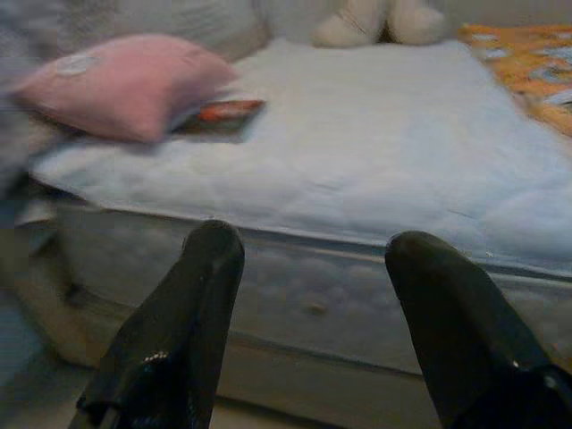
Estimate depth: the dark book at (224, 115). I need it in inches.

Roughly 28.4 inches.

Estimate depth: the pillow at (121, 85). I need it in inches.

Roughly 24.4 inches.

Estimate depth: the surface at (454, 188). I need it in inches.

Roughly 18.8 inches.

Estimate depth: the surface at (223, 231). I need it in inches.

Roughly 3.8 inches.

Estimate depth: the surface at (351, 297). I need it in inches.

Roughly 20.9 inches.

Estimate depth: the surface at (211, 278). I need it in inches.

Roughly 2.8 inches.

